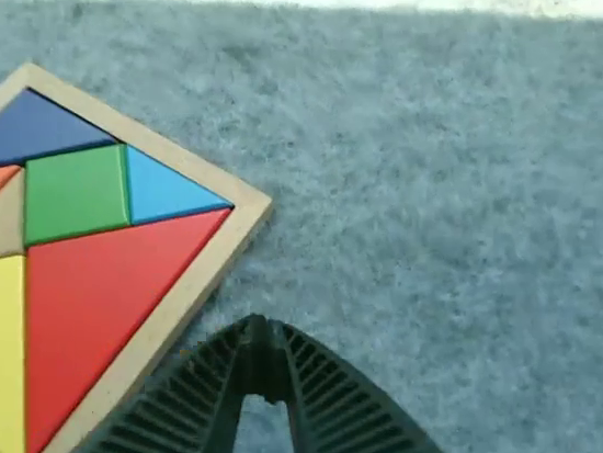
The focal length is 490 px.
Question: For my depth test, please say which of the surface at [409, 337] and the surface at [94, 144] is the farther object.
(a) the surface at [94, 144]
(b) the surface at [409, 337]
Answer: (a)

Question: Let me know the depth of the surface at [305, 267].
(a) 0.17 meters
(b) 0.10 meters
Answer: (a)

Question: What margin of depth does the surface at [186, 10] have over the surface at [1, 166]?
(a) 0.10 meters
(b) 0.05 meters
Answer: (b)

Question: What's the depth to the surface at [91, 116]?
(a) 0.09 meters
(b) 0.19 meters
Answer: (b)

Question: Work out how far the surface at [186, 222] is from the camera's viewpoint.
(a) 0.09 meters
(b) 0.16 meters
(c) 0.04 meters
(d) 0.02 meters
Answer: (b)

